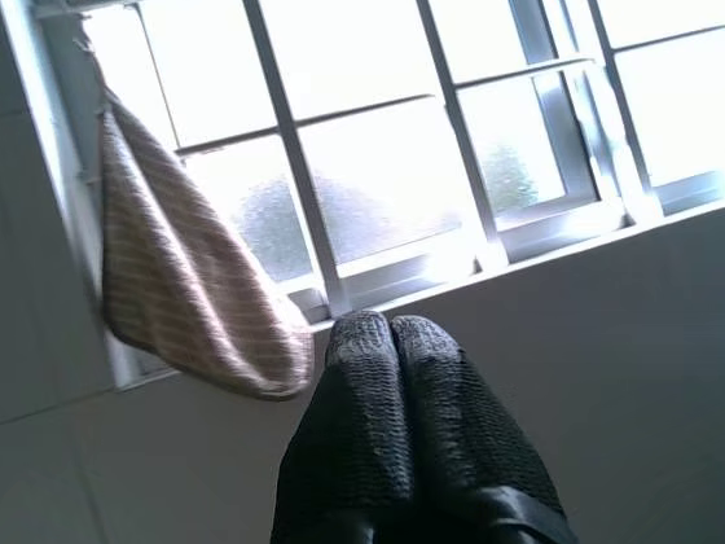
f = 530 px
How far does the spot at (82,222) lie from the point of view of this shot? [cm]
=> Roughly 43.8cm
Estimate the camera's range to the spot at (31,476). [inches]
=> Roughly 15.3in
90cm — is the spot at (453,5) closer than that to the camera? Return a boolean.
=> True
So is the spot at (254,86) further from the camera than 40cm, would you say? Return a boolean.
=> True
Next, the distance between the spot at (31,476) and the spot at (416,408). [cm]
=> Roughly 43.2cm
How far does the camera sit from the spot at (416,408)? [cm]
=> Roughly 6.7cm
